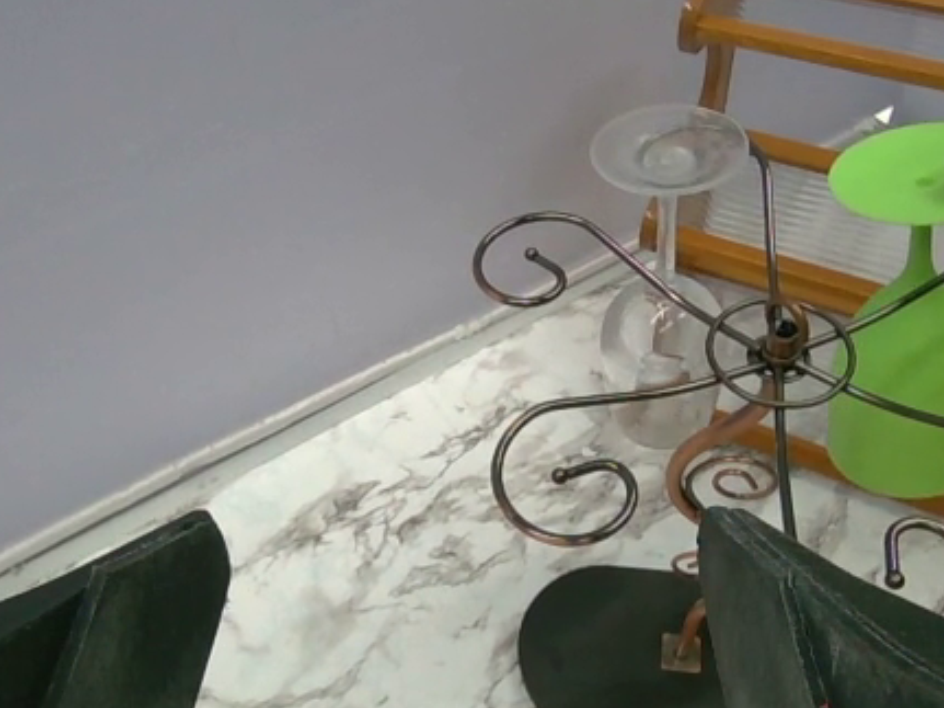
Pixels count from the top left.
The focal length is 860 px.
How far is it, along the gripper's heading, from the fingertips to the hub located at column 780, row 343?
about 150 mm

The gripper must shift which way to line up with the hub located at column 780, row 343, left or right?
right

